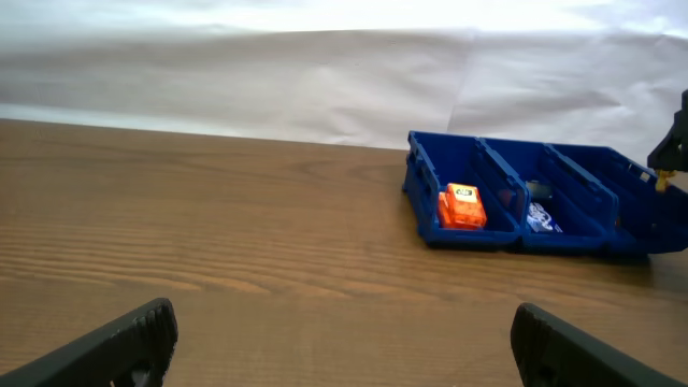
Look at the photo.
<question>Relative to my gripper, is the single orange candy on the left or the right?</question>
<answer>Right.</answer>
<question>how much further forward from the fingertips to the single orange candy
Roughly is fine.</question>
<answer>28 cm.</answer>
